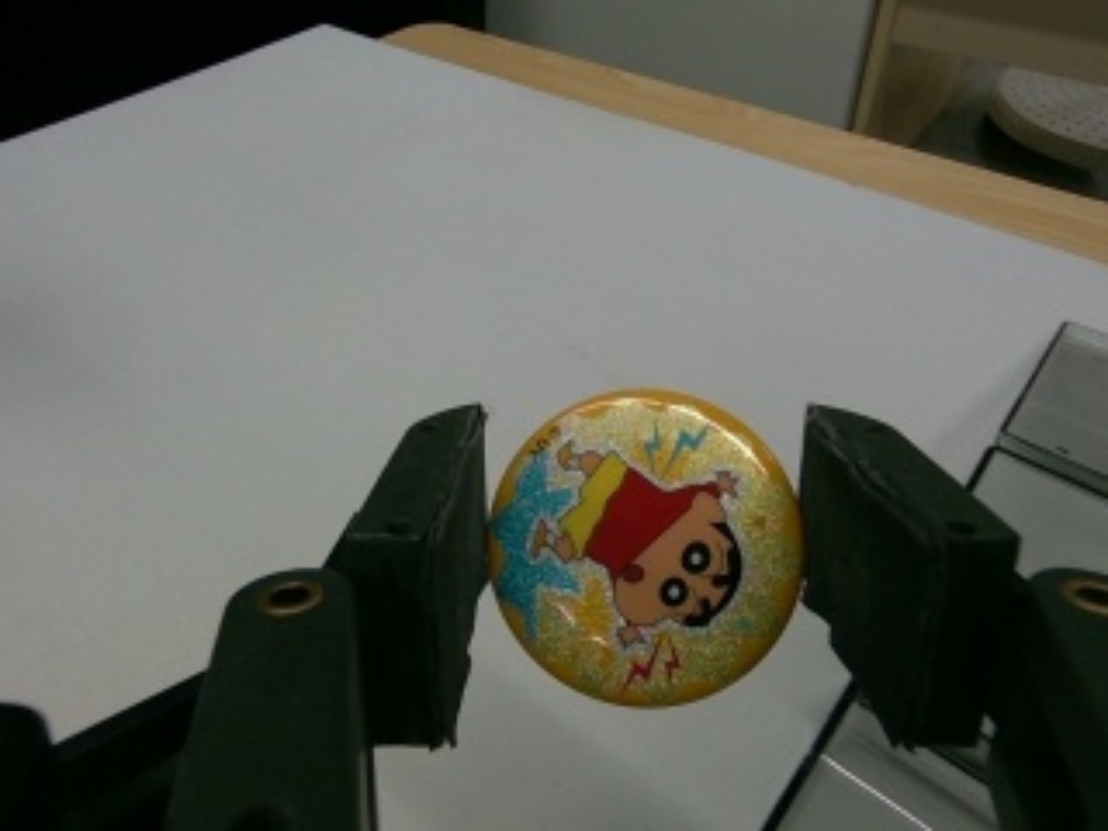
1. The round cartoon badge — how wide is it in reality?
3.6 centimetres
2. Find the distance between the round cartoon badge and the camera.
8.6 centimetres
